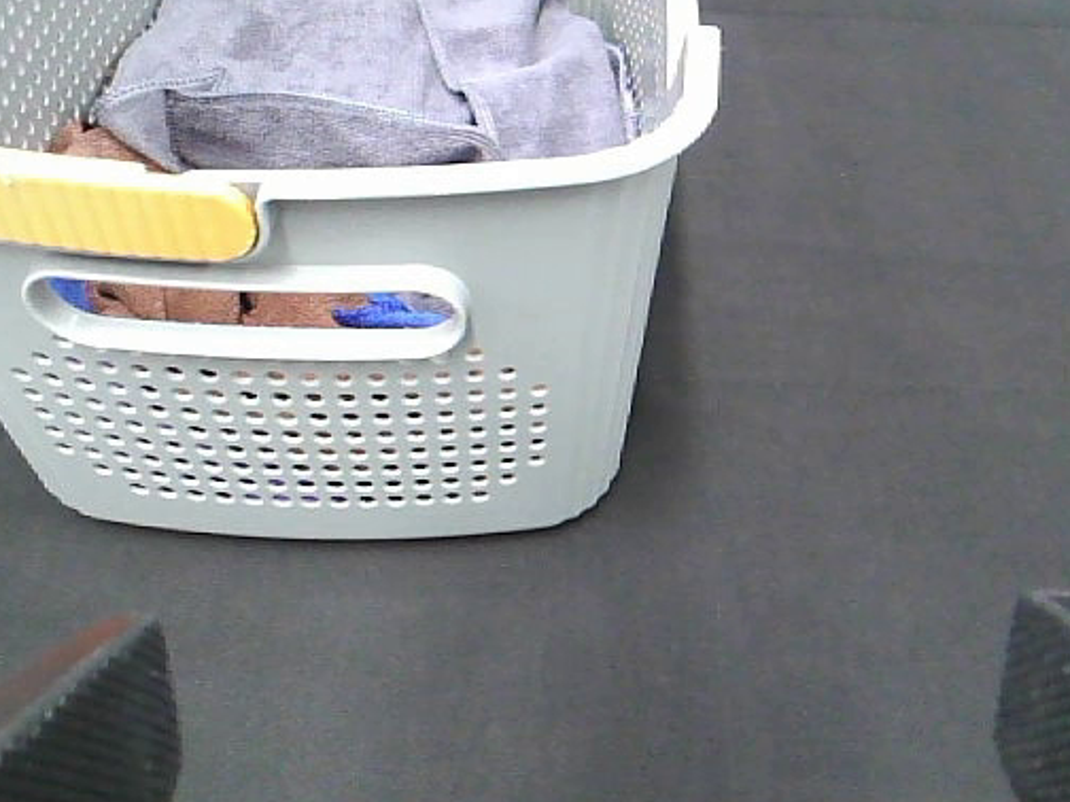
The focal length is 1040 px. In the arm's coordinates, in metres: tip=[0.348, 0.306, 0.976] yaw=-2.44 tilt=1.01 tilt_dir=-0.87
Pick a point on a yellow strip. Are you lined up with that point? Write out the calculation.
Yellow strip: pixel (77, 204)
Where the gripper would land if it went straight down: below the picture
Error right in the picture ≈ -0.123 m
Error up in the picture ≈ 0.147 m
Picture right, in the arm's axes = (cos(yaw), sin(yaw)) = (cos(-2.44), sin(-2.44)) = (-0.764, -0.645)
Picture up, in the arm's axes = (-sin(yaw), cos(yaw)) = (0.645, -0.764)
Move = error right × picture right + error up × picture up = -0.123 × (-0.764, -0.645) + 0.147 × (0.645, -0.764) = (0.189, -0.033) m
Goal = tip + move = (0.348, 0.306) + (0.189, -0.033) = (0.537, 0.273) m
Distance to move = √(0.189² + (-0.033)²) = 0.192 m
Lined up (within 0.02 m)? 0.192 ≥ 0.02, so no
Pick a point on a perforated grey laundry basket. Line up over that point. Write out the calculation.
Perforated grey laundry basket: pixel (332, 431)
Where the gripper would land if it went straight down: below the picture
Error right in the picture ≈ -0.078 m
Error up in the picture ≈ 0.154 m
Picture right, in the arm's axes = (cos(yaw), sin(yaw)) = (cos(-2.44), sin(-2.44)) = (-0.764, -0.645)
Picture up, in the arm's axes = (-sin(yaw), cos(yaw)) = (0.645, -0.764)
Move = error right × picture right + error up × picture up = -0.078 × (-0.764, -0.645) + 0.154 × (0.645, -0.764) = (0.159, -0.067) m
Goal = tip + move = (0.348, 0.306) + (0.159, -0.067) = (0.507, 0.239) m
Distance to move = √(0.159² + (-0.067)²) = 0.173 m
Lined up already (within 0.02 m)? 0.173 ≥ 0.02, so no
